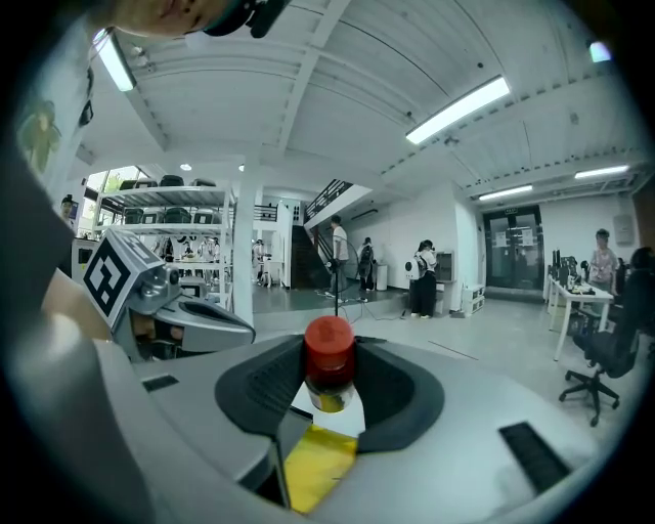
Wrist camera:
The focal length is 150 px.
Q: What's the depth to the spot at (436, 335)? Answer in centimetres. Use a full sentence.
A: The distance from the camera to the spot at (436, 335) is 197 cm.
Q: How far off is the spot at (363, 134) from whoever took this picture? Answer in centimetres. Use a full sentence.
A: From the lens, the spot at (363, 134) is about 189 cm away.
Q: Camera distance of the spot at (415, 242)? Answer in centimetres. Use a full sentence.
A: In camera coordinates, the spot at (415, 242) has a depth of 368 cm.
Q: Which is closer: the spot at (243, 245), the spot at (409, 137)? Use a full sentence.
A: In this photo, of the spot at (243, 245) and the spot at (409, 137), the one closer to the camera is the spot at (409, 137).
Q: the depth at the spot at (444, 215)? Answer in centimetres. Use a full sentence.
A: The spot at (444, 215) appears at a camera distance of 292 cm.
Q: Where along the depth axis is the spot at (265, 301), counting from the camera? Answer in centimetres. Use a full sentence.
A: The estimated depth of the spot at (265, 301) from the camera is 292 cm.
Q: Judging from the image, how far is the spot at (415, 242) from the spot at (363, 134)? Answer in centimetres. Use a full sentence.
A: The real-world distance between the spot at (415, 242) and the spot at (363, 134) is approximately 284 cm.
